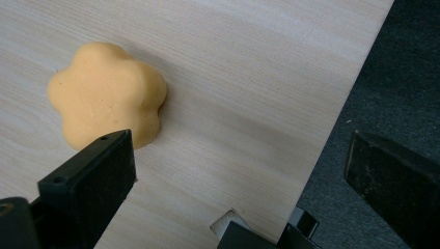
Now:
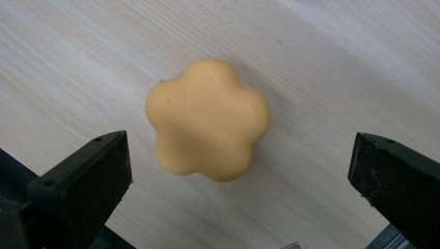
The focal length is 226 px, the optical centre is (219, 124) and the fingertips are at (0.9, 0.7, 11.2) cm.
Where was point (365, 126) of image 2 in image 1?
[262, 76]
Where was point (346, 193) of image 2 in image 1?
[264, 146]
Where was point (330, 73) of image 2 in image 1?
[218, 36]
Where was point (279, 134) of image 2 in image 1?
[187, 102]
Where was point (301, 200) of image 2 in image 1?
[224, 163]
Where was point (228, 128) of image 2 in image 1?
[112, 94]
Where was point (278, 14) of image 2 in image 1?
out of view
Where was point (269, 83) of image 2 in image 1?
[167, 59]
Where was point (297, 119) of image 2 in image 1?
[199, 85]
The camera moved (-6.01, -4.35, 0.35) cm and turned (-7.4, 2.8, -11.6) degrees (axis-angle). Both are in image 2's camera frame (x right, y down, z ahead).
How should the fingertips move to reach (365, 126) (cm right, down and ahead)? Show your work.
In image 1: (262, 76)
Lens distortion: small
Corrected for the turn = (262, 76) rotated by (7.4, -2.8, 11.6) degrees = (264, 54)
Disparity in x = 264 - 365 = -101 px
Pixels from centre = 264 - 219 = 45 px
Depth = (focal length × move right - pixels from centre × move ahead) / disparity = (226 × (-6.01) - 45 × 0.35) / (-101) = (-1358.26 - 15.75) / (-101) = -1374.01 / (-101) = 13.6 cm
Right of the camera = (x - centre x) × depth / focal length = (365 - 219) × 13.6 / 226 = 8.8 cm
Down from the camera = (y - centre y) × depth / focal length = (126 - 124) × 13.6 / 226 = 0.1 cm
Offset = (right, down, depth) - fingertips = (8.8, 0.1, 13.6) - (0.9, 0.7, 11.2) = (7.9, -0.6, 2.4) cm
Between the fingers? no
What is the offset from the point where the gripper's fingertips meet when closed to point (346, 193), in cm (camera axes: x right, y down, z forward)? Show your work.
In image 1: (264, 146)
Lens distortion: small
Corrected for the turn = (264, 146) rotated by (7.4, -2.8, 11.6) degrees = (250, 124)
Disparity in x = 250 - 346 = -96 px
Pixels from centre = 250 - 219 = 31 px
Depth = (focal length × move right - pixels from centre × move ahead) / disparity = (226 × (-6.01) - 31 × 0.35) / (-96) = (-1358.26 - 10.85) / (-96) = -1369.11 / (-96) = 14.3 cm
Right of the camera = (x - centre x) × depth / focal length = (346 - 219) × 14.3 / 226 = 8.0 cm
Down from the camera = (y - centre y) × depth / focal length = (193 - 124) × 14.3 / 226 = 4.4 cm
Offset = (right, down, depth) - fingertips = (8.0, 4.4, 14.3) - (0.9, 0.7, 11.2) = (7.1, 3.7, 3.1) cm
Between the fingers? no
